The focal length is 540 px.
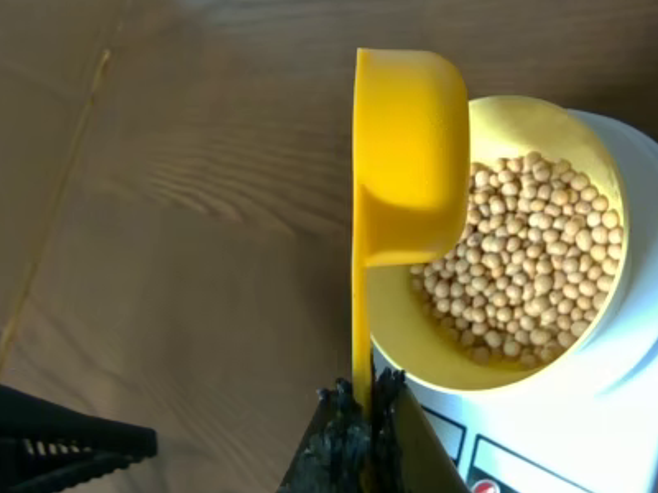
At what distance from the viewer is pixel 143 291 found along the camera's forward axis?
1.845ft

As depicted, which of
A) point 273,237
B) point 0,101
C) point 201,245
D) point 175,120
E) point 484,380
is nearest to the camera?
point 484,380

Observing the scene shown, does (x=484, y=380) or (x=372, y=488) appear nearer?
(x=372, y=488)

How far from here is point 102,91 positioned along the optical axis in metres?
0.824

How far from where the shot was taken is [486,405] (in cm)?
24.7

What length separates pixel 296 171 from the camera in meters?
0.433

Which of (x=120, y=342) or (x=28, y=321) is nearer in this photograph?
(x=120, y=342)

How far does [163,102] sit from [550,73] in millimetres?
493

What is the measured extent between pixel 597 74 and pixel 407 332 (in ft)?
0.561

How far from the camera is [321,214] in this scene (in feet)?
1.309

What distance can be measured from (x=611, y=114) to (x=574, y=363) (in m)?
0.133

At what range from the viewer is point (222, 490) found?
1.310 ft

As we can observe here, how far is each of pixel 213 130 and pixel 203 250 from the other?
0.429 ft

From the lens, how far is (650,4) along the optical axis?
0.261m

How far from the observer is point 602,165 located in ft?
0.639

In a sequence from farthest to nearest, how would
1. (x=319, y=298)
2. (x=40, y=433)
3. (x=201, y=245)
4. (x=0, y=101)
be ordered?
1. (x=0, y=101)
2. (x=201, y=245)
3. (x=319, y=298)
4. (x=40, y=433)

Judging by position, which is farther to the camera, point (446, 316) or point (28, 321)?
point (28, 321)

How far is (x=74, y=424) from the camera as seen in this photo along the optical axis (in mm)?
241

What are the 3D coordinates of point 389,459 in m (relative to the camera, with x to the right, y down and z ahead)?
(0.008, 0.029, 0.071)

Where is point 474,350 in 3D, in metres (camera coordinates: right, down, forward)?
(0.063, 0.045, 0.228)

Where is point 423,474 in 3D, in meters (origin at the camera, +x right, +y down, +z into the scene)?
(0.012, 0.028, 0.065)

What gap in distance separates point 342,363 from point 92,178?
56.0 centimetres

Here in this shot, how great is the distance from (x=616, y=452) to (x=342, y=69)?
329mm
